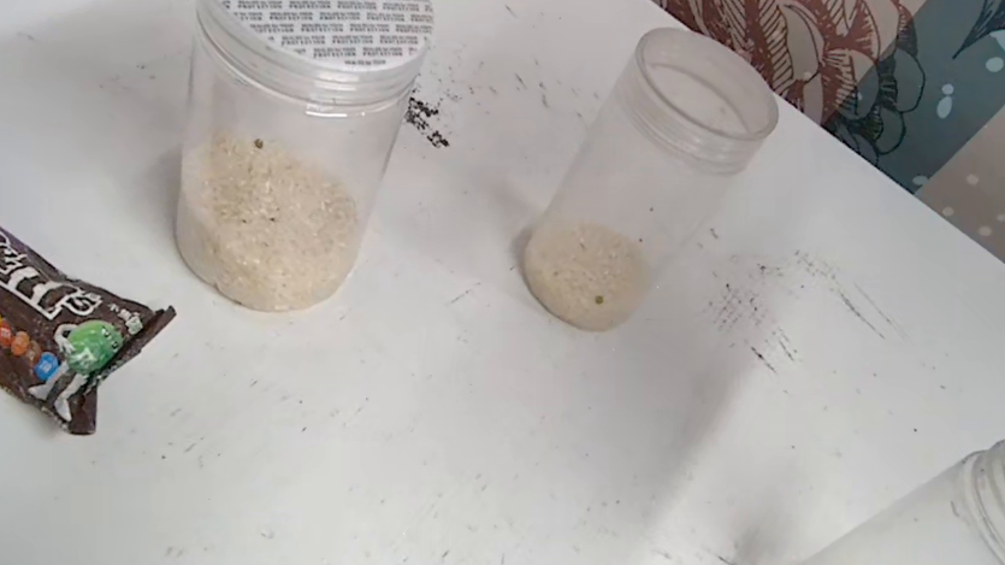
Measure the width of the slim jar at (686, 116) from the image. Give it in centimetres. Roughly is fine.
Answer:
6cm
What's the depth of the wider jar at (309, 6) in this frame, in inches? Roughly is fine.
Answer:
11in
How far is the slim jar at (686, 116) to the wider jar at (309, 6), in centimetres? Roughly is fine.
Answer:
15cm
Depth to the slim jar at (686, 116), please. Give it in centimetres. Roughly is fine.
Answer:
32cm
